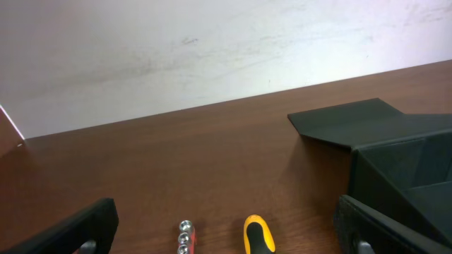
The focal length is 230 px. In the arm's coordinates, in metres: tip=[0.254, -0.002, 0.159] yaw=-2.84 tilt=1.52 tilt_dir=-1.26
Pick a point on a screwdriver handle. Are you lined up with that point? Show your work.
Screwdriver handle: at (259, 243)
Where the gripper would land if it went straight down: below the image
Error right in the image ≈ 0.011 m
Error up in the image ≈ 0.076 m
Image right, in the arm's axes = (cos(yaw), sin(yaw)) = (cos(-2.84), sin(-2.84)) = (-0.955, -0.297)
Image up, in the arm's axes = (-sin(yaw), cos(yaw)) = (0.297, -0.955)
Move = error right * image right + error up * image up = 0.011 * (-0.955, -0.297) + 0.076 * (0.297, -0.955) = (0.012, -0.076) m
New position = tip + move = (0.254, -0.002) + (0.012, -0.076) = (0.266, -0.078) m
Length of the move = sqrt(0.012^2 + (-0.076)^2) = 0.077 m
Lined up (within 0.02 m)? 0.077 >= 0.02, so no
